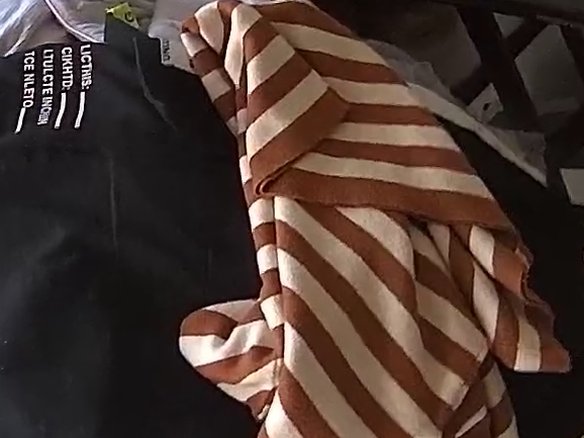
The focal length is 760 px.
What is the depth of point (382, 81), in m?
0.50
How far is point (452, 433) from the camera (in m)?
0.45
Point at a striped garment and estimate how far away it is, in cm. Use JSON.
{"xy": [391, 312], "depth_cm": 44.4}
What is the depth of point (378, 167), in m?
0.47
